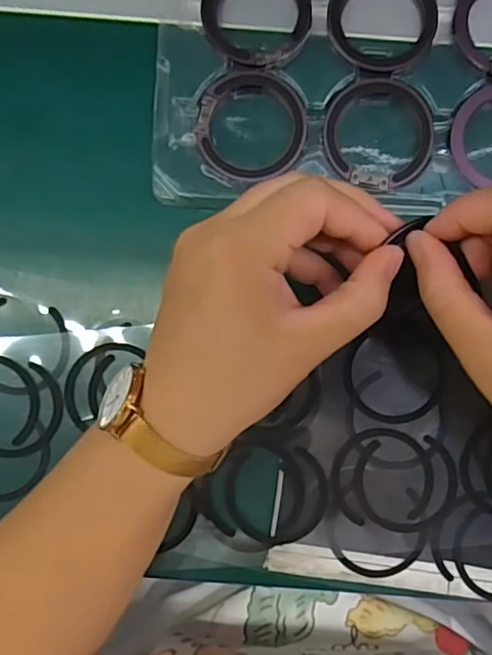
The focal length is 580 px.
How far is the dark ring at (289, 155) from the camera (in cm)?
30.4
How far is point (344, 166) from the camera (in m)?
0.302
